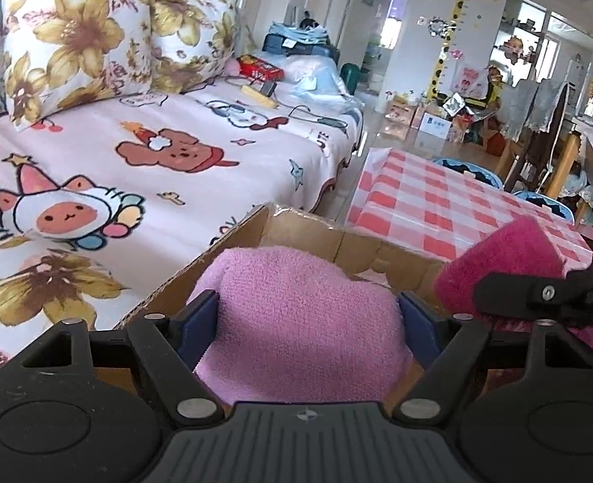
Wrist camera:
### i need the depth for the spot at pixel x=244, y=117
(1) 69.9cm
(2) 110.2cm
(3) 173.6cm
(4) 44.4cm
2

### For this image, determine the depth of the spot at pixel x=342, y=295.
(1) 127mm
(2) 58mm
1

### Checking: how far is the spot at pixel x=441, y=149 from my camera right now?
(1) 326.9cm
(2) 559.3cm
1

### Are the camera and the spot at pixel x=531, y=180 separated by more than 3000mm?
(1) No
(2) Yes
1

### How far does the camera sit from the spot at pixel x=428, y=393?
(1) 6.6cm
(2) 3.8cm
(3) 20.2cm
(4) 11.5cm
1

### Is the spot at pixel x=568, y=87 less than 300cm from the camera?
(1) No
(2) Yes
2

